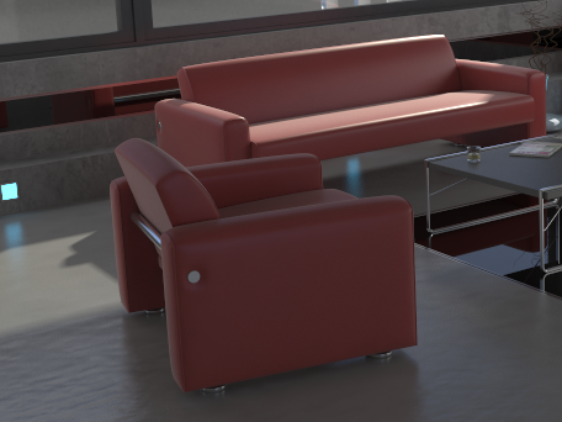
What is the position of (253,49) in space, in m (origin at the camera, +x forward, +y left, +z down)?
(8.33, 0.21, -1.24)

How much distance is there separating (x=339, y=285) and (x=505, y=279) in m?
1.39

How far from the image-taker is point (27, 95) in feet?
24.6

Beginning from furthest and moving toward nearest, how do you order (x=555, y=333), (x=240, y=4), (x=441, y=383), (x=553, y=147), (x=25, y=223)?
(x=240, y=4) > (x=25, y=223) > (x=553, y=147) > (x=555, y=333) > (x=441, y=383)

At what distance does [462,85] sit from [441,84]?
0.63ft

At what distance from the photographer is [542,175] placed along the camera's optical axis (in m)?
5.76

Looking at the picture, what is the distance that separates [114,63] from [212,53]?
2.60ft

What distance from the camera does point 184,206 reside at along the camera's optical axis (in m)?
4.32

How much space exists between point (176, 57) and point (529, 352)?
422cm

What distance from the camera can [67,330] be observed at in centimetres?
515

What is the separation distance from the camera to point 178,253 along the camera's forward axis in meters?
4.17

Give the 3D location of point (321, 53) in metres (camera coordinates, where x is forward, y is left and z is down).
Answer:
(7.76, -0.29, -1.12)

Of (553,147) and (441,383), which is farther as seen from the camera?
(553,147)

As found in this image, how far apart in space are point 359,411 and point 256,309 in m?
0.55

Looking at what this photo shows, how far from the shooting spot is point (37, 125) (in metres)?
7.59

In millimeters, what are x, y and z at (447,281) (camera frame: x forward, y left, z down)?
(5508, -835, 351)

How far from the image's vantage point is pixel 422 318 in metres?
5.04

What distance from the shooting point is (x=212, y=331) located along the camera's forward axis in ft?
14.0

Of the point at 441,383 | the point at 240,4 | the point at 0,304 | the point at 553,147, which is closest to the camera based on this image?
the point at 441,383

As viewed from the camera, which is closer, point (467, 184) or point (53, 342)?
point (53, 342)

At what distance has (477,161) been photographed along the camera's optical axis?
615 cm

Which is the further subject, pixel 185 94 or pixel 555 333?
pixel 185 94

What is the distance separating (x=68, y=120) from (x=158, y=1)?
44.5 inches
